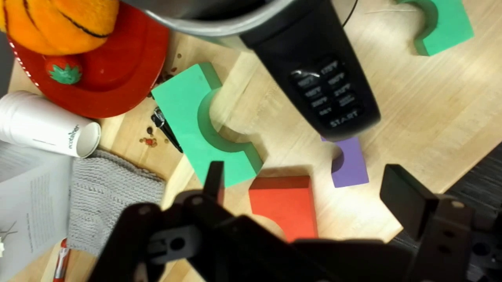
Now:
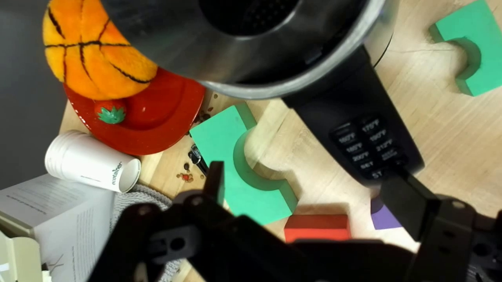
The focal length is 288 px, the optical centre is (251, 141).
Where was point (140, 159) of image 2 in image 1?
[100, 123]
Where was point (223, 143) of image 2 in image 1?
[187, 104]
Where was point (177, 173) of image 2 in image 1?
[139, 137]
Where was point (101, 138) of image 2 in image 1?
[55, 99]
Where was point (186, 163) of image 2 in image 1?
[150, 126]
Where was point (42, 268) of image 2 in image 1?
out of view
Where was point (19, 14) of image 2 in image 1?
out of view
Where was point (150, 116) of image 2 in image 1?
[108, 77]
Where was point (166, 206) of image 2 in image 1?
[129, 171]
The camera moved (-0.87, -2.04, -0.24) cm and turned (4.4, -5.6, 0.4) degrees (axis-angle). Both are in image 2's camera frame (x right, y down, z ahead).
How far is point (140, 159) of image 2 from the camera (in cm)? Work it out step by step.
Same point in image 1: (100, 123)
Lens distortion: small
With the camera's turn undone = (100, 123) rotated by (-4.4, 5.6, -0.4) degrees = (134, 146)
Shift in y = 146 - 159 = -13 px
Pixels from centre = 146 - 141 = 5 px
Depth = (focal length × move down - pixels from centre × move ahead) / shift = (288 × (-2.04) - 5 × (-0.24)) / (-13) = (-587.52 - (-1.2)) / (-13) = -586.32 / (-13) = 45.1 cm
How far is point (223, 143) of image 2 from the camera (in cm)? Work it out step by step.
Same point in image 1: (187, 104)
Lens distortion: small
With the camera's turn undone = (187, 104) rotated by (-4.4, 5.6, -0.4) degrees = (216, 127)
Shift in y = 127 - 143 = -16 px
Pixels from centre = 127 - 141 = -14 px
Depth = (focal length × move down - pixels from centre × move ahead) / shift = (288 × (-2.04) - (-14) × (-0.24)) / (-16) = (-587.52 - 3.36) / (-16) = -590.88 / (-16) = 36.9 cm
